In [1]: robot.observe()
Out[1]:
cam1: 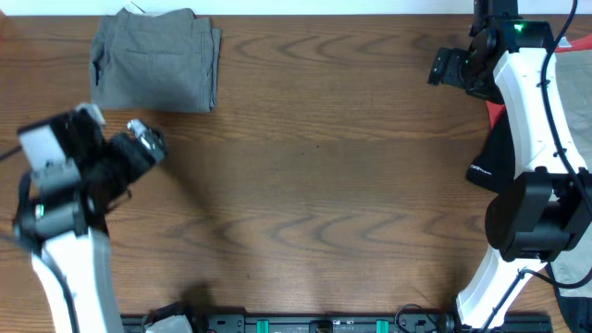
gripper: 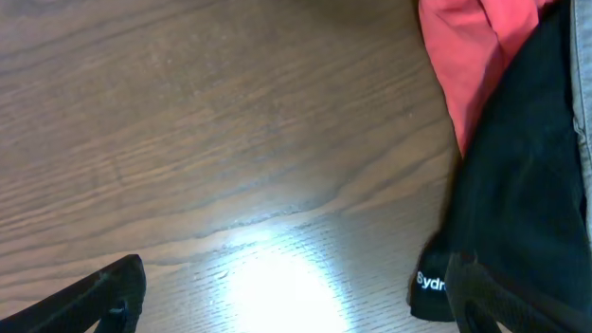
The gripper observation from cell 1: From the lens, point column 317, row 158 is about 25 centimeters away.
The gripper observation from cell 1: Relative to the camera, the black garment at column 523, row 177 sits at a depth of 23 centimeters.
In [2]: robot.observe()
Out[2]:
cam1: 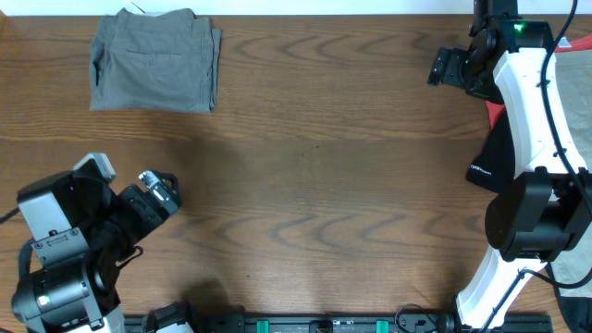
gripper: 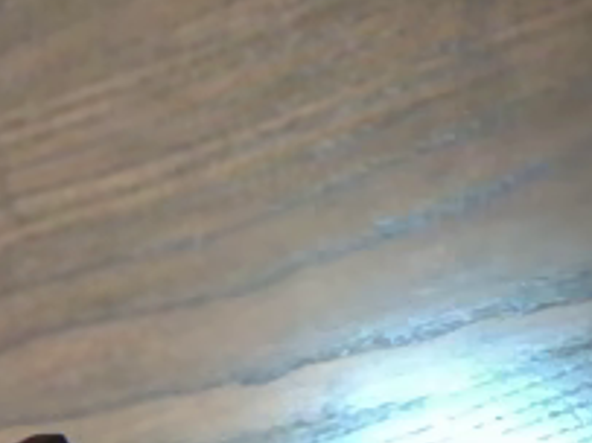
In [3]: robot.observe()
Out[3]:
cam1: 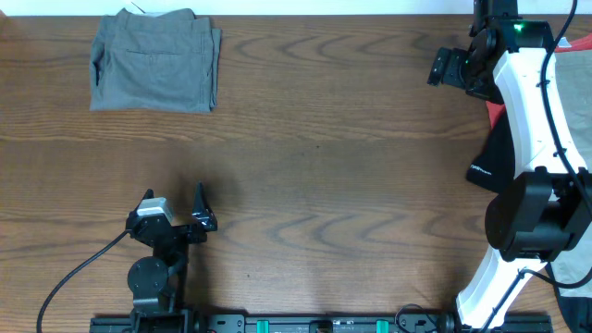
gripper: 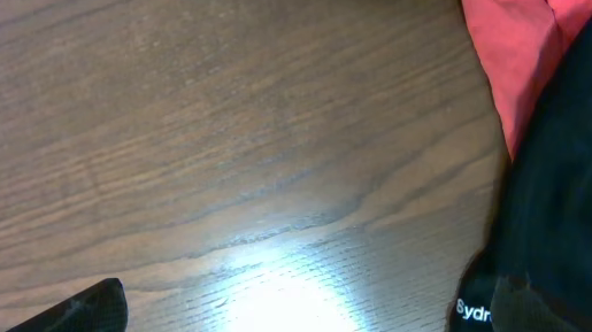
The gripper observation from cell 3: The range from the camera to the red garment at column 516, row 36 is 22 centimeters.
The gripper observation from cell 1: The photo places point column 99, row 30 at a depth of 24 centimeters.
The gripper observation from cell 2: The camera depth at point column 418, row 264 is 26 centimeters.
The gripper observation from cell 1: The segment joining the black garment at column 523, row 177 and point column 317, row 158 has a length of 15 centimeters.
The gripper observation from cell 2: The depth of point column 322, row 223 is 26 centimeters.
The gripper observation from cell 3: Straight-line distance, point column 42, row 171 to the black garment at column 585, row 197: 36 centimeters.
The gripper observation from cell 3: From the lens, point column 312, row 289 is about 26 centimeters away.
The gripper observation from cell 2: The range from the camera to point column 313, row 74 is 26 centimeters.
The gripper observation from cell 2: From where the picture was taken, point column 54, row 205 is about 28 centimeters away.
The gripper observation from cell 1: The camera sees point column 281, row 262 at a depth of 26 centimeters.
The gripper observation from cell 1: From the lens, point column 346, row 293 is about 27 centimeters away.
